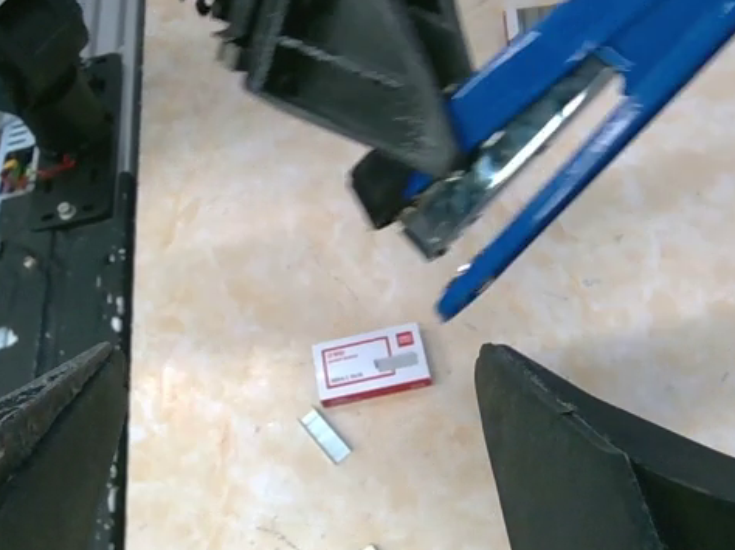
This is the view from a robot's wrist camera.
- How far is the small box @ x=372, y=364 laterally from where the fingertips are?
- 0.036 m to the right.
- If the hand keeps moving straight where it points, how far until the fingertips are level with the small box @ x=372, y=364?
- 0.140 m.
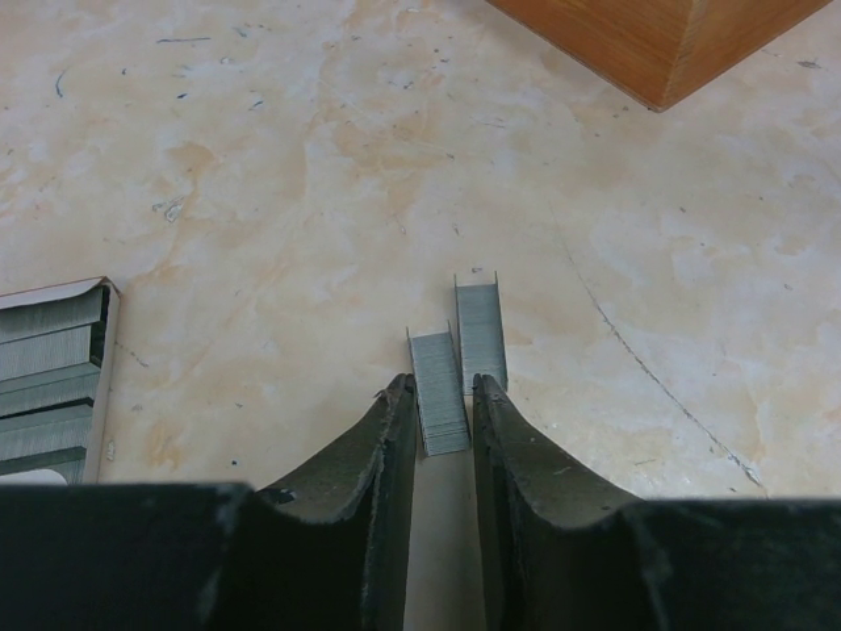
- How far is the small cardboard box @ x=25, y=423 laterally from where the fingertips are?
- 0.115 m to the left.
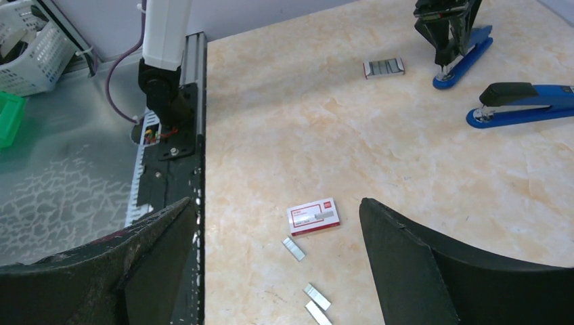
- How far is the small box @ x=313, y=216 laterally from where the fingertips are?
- 0.041 m to the right.
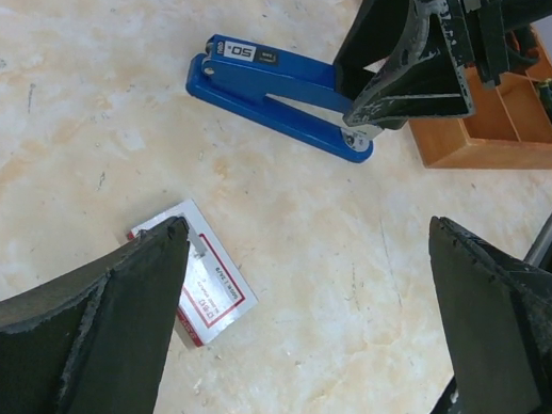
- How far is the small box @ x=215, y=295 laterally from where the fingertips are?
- 0.048 m to the left.
